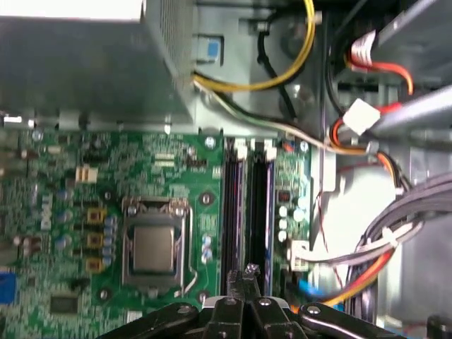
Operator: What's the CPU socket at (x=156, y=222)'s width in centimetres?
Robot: 4.6 cm.
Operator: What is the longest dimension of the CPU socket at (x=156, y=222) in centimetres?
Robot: 6.9 cm.
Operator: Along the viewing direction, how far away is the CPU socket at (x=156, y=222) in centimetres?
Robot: 20.9 cm.
